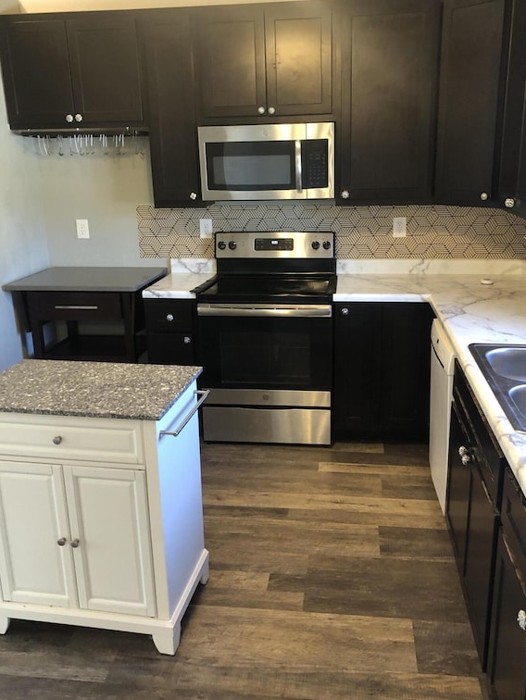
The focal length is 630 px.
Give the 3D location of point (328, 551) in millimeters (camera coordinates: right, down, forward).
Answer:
(265, 816, 2552)

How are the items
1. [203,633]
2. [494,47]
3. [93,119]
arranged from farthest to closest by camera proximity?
1. [93,119]
2. [494,47]
3. [203,633]

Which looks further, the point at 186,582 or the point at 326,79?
the point at 326,79

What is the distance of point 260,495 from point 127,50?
7.86ft

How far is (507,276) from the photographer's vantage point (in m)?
3.53

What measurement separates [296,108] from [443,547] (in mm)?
2222

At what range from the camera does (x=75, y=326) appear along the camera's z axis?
157 inches

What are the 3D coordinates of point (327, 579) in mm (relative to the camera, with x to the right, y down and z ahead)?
(245, 870, 2391)

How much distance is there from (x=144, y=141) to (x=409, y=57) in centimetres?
156

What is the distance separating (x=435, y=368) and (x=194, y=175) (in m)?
1.65

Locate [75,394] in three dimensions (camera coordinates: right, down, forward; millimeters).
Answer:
(-575, 137, 1928)

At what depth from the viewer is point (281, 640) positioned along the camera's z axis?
210 centimetres

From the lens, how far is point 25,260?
12.1 ft

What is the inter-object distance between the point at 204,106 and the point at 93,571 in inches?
92.6

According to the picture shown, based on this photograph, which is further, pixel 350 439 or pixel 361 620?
pixel 350 439

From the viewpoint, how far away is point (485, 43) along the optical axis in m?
2.88

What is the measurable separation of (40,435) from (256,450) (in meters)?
1.70

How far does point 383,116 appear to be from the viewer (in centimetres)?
316

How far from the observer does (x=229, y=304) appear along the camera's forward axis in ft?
10.8

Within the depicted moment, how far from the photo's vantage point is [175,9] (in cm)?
316

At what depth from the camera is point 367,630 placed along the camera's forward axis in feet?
7.00

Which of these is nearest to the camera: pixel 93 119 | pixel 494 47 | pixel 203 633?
pixel 203 633

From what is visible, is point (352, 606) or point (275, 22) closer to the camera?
point (352, 606)
